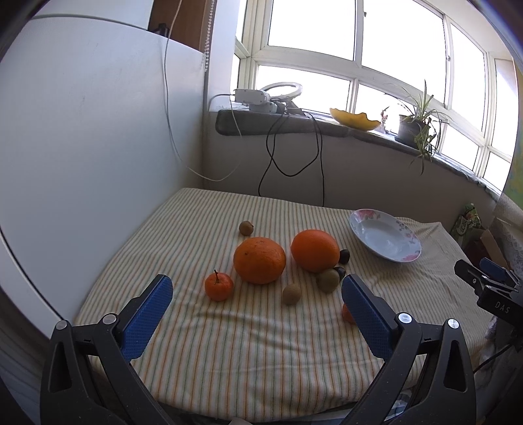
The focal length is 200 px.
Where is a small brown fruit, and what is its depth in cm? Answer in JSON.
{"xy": [246, 227], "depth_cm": 36.1}
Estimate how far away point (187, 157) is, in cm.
53.0
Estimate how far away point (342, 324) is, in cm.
21.7
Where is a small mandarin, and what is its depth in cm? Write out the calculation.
Position in the image: (218, 286)
Endpoints: (209, 275), (229, 298)
Size in pixels = sqrt((229 - 209)^2 + (298 - 275)^2) = 30 px
Actual size: about 3.7 cm
Depth = focal length * actual size / size in pixels = 200 * 3.7 / 30 = 24.7 cm
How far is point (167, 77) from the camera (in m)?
0.328
